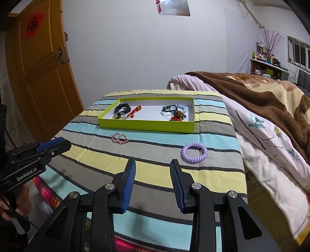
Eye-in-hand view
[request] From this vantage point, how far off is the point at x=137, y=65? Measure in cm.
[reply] Close to 129.5 centimetres.
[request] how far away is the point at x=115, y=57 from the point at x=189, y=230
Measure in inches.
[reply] About 58.2 inches, straight-line.
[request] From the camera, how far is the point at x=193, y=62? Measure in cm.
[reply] Roughly 140.5 centimetres from the viewpoint.
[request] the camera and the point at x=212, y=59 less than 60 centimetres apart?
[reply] No.
